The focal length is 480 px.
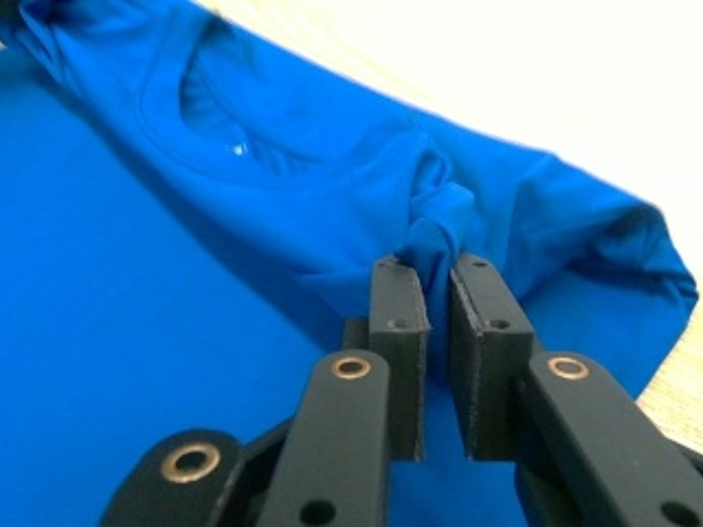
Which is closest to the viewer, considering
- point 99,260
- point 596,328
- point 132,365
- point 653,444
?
point 653,444

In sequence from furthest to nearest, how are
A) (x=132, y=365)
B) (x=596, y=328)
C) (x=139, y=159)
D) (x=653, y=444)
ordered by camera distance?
1. (x=139, y=159)
2. (x=132, y=365)
3. (x=596, y=328)
4. (x=653, y=444)

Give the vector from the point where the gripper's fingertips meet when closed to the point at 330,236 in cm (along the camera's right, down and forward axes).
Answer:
(-2.3, -1.6, 2.3)

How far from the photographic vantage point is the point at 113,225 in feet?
0.60

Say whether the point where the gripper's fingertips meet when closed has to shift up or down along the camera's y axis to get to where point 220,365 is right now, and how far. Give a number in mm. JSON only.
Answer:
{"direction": "down", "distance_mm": 19}

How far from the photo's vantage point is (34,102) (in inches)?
9.19

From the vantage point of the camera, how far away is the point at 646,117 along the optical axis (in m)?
0.18

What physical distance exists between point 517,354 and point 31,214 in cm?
19.5

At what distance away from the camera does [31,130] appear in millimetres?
222

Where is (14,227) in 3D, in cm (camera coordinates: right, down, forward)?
(-12.8, -1.4, 19.0)

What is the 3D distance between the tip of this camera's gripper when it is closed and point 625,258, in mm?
60

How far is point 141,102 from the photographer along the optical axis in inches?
7.79

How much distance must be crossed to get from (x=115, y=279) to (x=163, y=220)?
2.7 centimetres

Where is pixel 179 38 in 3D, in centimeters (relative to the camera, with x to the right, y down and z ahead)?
(-7.6, -10.0, 21.5)

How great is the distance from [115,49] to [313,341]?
0.17 m

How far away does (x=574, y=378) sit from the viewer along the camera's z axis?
0.07 meters

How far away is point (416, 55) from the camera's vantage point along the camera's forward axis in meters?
0.22

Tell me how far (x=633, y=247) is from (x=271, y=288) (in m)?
0.10

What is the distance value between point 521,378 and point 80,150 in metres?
0.21

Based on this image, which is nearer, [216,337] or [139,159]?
[216,337]

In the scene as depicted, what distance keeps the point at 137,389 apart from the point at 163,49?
0.500 ft

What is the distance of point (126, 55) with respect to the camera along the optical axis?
21.4 cm

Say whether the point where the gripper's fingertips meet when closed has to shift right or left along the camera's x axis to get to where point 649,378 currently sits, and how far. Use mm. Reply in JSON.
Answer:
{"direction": "right", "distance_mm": 59}

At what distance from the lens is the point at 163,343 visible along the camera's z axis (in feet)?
0.47

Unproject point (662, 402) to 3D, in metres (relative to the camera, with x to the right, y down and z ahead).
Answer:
(0.082, 0.037, 0.119)

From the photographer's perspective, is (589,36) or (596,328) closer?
(596,328)

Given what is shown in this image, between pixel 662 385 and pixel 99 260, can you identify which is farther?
pixel 99 260
